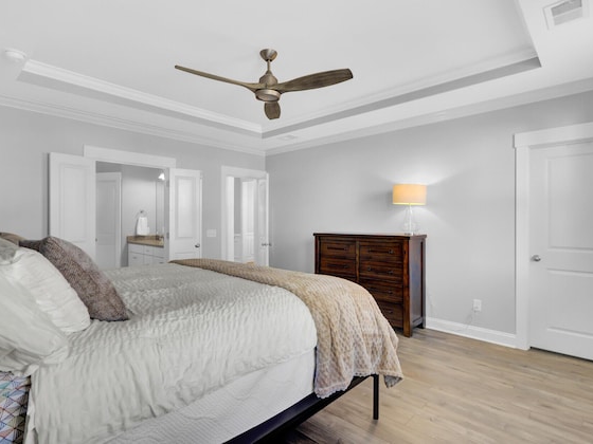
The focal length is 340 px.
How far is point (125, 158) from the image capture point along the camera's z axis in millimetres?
4214

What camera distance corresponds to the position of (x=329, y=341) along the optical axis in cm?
181

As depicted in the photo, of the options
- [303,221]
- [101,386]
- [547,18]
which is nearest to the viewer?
[101,386]

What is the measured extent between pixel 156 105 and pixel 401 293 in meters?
3.44

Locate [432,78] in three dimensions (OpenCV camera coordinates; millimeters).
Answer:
(1309, -1378, 3251)

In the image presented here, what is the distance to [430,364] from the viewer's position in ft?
9.71

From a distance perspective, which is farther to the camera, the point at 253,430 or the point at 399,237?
the point at 399,237

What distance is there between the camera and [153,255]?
5.51 m

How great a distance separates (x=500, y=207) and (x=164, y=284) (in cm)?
323

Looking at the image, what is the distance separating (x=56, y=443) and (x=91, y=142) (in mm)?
3748

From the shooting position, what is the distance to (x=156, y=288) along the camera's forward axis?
2.05 metres

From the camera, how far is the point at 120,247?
5.80m

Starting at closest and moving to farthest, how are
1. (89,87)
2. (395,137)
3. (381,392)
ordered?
(381,392), (89,87), (395,137)

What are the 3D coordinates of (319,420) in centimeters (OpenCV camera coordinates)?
(14, 125, 214)

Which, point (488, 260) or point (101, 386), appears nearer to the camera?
point (101, 386)

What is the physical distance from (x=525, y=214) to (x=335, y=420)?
2653 mm

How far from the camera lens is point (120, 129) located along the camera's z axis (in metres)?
4.20

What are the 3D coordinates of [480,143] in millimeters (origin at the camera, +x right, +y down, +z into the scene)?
(1951, -837, 3580)

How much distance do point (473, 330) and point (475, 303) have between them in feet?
0.93

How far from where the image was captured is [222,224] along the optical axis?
5.27 m

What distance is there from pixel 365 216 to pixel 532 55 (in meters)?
2.45

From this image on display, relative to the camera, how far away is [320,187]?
513 cm

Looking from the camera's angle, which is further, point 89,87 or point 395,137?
point 395,137
